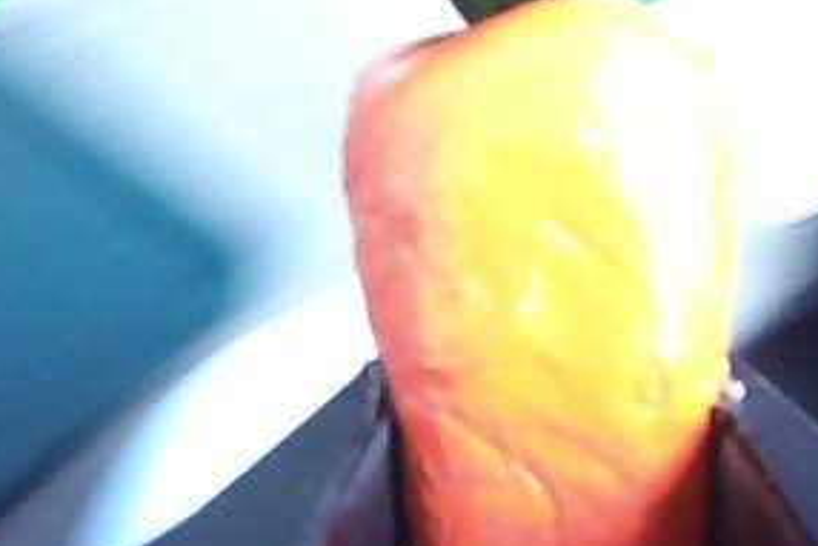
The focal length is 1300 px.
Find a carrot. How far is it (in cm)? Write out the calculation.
Location: (536, 155)
Edge pixels: (406, 434), (720, 390)
Size in the image = sqrt((720 - 406)^2 + (434 - 390)^2) = 317 px
Physical size: about 2.7 cm
Depth = focal length * physical size / size in the image = 1300 * 2.7 / 317 = 11.1 cm
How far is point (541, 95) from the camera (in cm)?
10.3
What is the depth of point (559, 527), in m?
0.11
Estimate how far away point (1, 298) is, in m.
0.42
